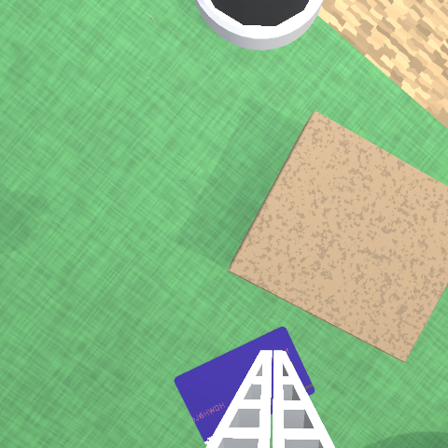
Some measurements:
TCP centering move for the card: left by 1.4 inches, down by 4.6 inches
the spot at pixel (85, 122) alignment move from the gripper axis: left by 5.0 inches, up by 1.8 inches
the box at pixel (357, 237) horizontal side vs hand: right
the spot at pixel (210, 342) left-right relation to gripper: left
